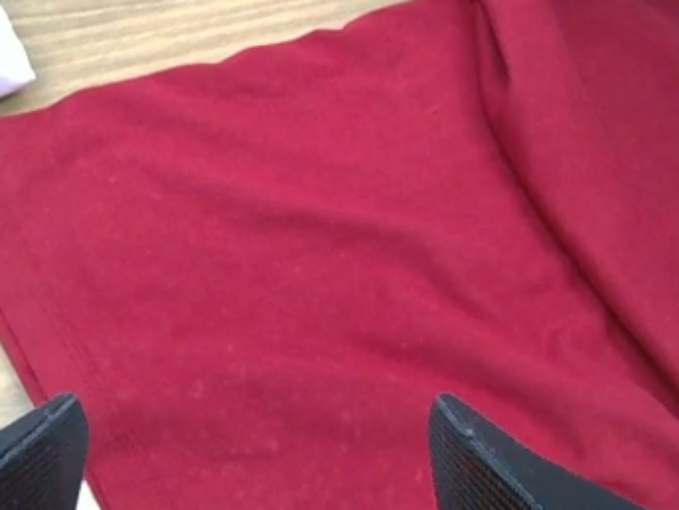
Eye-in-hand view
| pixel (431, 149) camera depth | 40.9 centimeters |
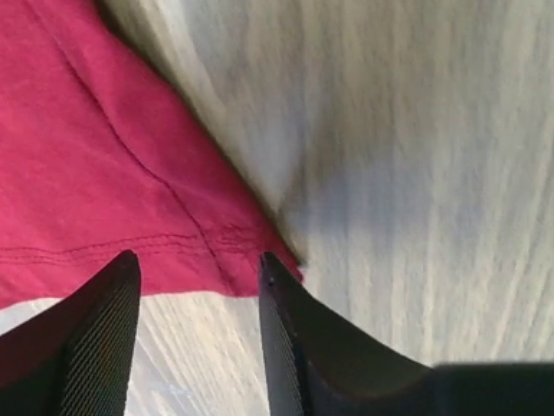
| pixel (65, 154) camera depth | 15.3 centimeters |
